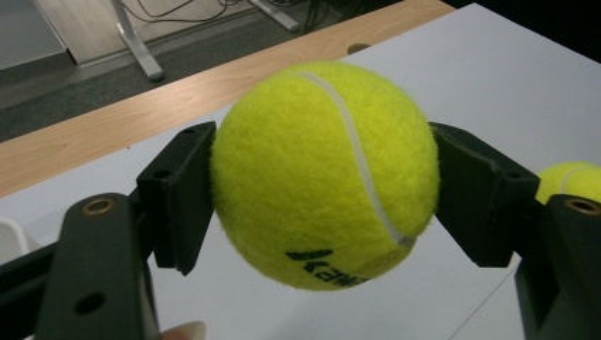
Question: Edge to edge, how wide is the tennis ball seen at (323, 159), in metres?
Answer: 0.054 m.

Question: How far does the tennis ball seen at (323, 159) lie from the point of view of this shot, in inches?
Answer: 2.3 in.

